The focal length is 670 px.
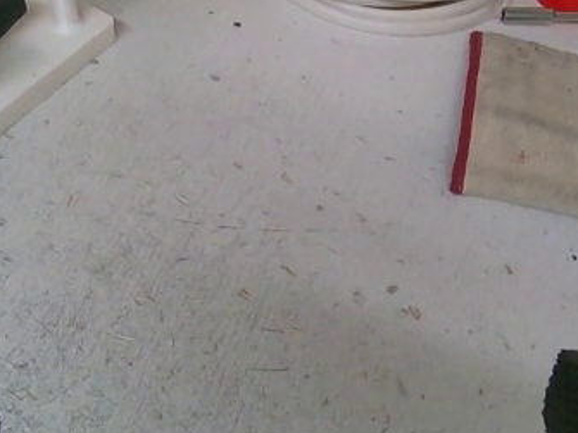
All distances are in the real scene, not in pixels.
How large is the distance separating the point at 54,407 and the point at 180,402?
5.0 cm

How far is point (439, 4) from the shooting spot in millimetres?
411

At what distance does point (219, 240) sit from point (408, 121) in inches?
5.13

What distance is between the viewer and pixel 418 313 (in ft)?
1.018

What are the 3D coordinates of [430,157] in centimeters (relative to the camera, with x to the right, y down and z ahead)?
(7.5, -3.2, 36.1)

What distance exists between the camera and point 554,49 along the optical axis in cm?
40.9

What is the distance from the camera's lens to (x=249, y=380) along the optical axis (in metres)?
0.284

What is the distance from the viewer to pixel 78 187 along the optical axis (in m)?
0.325

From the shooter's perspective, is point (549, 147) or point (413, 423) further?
point (549, 147)

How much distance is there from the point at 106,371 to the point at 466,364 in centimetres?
15.4

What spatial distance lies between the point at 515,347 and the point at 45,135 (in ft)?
0.817

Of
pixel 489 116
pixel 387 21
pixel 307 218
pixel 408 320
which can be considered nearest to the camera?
pixel 408 320

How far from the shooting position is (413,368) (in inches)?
11.63

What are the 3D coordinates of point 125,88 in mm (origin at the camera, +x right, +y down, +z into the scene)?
(-91, -71, 363)

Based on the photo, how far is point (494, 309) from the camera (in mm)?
316

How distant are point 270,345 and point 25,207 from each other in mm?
134

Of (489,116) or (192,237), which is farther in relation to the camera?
(489,116)

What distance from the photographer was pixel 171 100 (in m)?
0.362

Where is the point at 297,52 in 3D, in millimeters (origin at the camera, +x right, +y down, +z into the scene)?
(5, -98, 394)

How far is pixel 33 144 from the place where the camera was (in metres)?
0.336

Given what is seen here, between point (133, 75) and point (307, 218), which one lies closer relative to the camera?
point (307, 218)

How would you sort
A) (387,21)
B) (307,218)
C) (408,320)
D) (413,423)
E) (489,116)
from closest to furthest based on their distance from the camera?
1. (413,423)
2. (408,320)
3. (307,218)
4. (489,116)
5. (387,21)

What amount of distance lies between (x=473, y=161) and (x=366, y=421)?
5.60 inches
